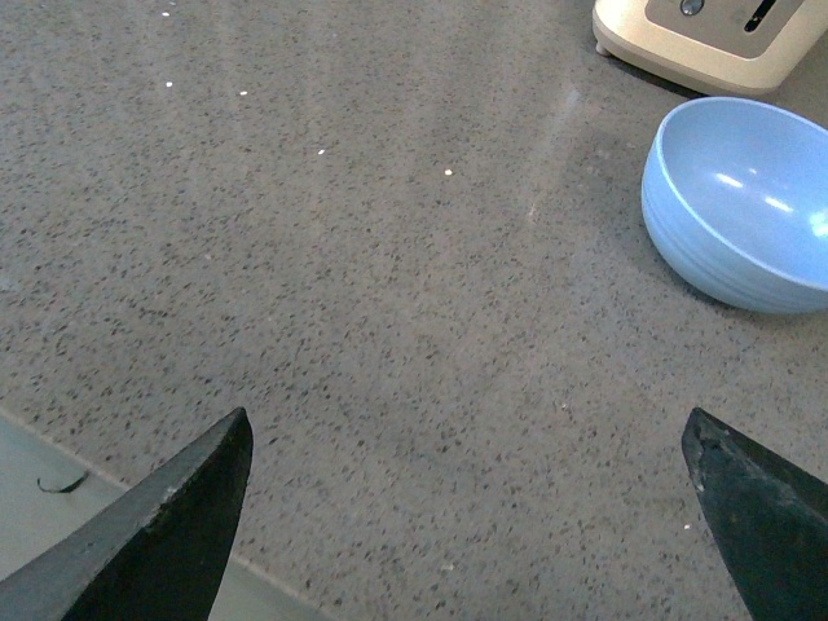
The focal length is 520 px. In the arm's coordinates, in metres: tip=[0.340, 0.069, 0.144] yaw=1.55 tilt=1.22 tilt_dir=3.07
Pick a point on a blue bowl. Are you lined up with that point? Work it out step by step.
Blue bowl: pixel (734, 186)
Going straight down, the gripper lands at: (385, 571)
Offset right in the image ≈ 0.204 m
Offset up in the image ≈ 0.218 m
Image right, in the arm's axes = (cos(yaw), sin(yaw)) = (cos(1.55), sin(1.55)) = (0.021, 1.000)
Image up, in the arm's axes = (-sin(yaw), cos(yaw)) = (-1.000, 0.021)
Move = offset right × image right + offset up × image up = 0.204 × (0.021, 1.000) + 0.218 × (-1.000, 0.021) = (-0.214, 0.209) m
Target = tip + move = (0.340, 0.069) + (-0.214, 0.209) = (0.126, 0.278) m
Length of the move = √((-0.214)² + 0.209²) = 0.299 m
Lined up (within 0.02 m)? 0.299 ≥ 0.02, so no
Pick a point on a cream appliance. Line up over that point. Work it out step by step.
Cream appliance: pixel (712, 45)
Going straight down, the gripper lands at: (385, 571)
Offset right in the image ≈ 0.202 m
Offset up in the image ≈ 0.322 m
Image right, in the arm's axes = (cos(yaw), sin(yaw)) = (cos(1.55), sin(1.55)) = (0.021, 1.000)
Image up, in the arm's axes = (-sin(yaw), cos(yaw)) = (-1.000, 0.021)
Move = offset right × image right + offset up × image up = 0.202 × (0.021, 1.000) + 0.322 × (-1.000, 0.021) = (-0.318, 0.209) m
Target = tip + move = (0.340, 0.069) + (-0.318, 0.209) = (0.022, 0.278) m
Length of the move = √((-0.318)² + 0.209²) = 0.381 m
Lined up before moving (within 0.02 m)? 0.381 ≥ 0.02, so no
